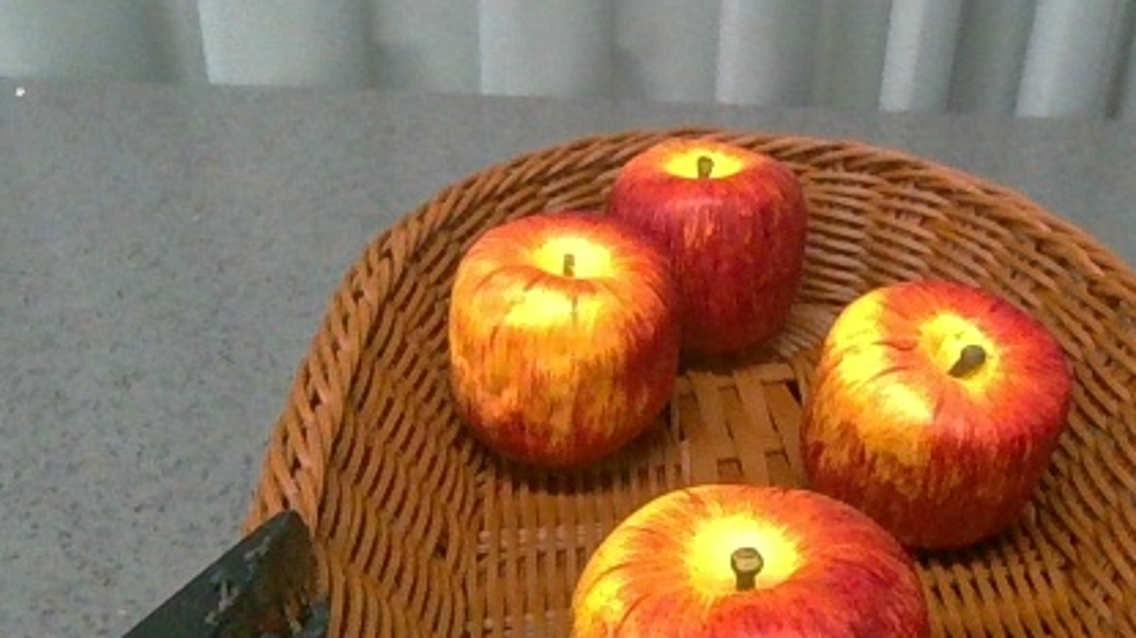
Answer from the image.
1. What would you say the width of the red apple @ (562, 297) is, in millimeters?
63
2. What's the depth of the red apple @ (562, 297) in this frame, in millimeters?
294
